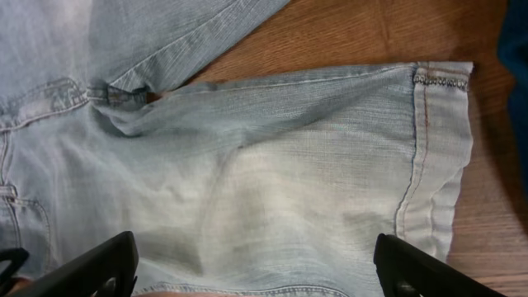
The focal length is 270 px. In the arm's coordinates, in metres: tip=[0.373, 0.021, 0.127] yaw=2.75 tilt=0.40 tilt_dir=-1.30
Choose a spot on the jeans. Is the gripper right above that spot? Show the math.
Jeans: pixel (257, 172)
Where the gripper would land: (303, 171)
Gap right in the image ≈ -0.040 m
Gap up in the image ≈ -0.003 m
Image right, in the arm's axes = (cos(yaw), sin(yaw)) = (cos(2.75), sin(2.75)) = (-0.924, 0.382)
Image up, in the arm's axes = (-sin(yaw), cos(yaw)) = (-0.382, -0.924)
Move = gap right × image right + gap up × image up = -0.040 × (-0.924, 0.382) + (-0.003) × (-0.382, -0.924) = (0.038, -0.013) m
Goal = tip + move = (0.373, 0.021) + (0.038, -0.013) = (0.411, 0.008) m
Length of the move = √(0.038² + (-0.013)²) = 0.040 m
Lined up (within 0.02 m)? 0.040 ≥ 0.02, so no
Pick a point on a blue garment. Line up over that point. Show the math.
Blue garment: pixel (514, 35)
Where the gripper would land: (303, 171)
Gap right in the image ≈ 0.123 m
Gap up in the image ≈ 0.093 m
Image right, in the arm's axes = (cos(yaw), sin(yaw)) = (cos(2.75), sin(2.75)) = (-0.924, 0.382)
Image up, in the arm's axes = (-sin(yaw), cos(yaw)) = (-0.382, -0.924)
Move = gap right × image right + gap up × image up = 0.123 × (-0.924, 0.382) + 0.093 × (-0.382, -0.924) = (-0.149, -0.039) m
Goal = tip + move = (0.373, 0.021) + (-0.149, -0.039) = (0.224, -0.018) m
Length of the move = √((-0.149)² + (-0.039)²) = 0.154 m
Lined up to begin with (within 0.02 m)? 0.154 ≥ 0.02, so no
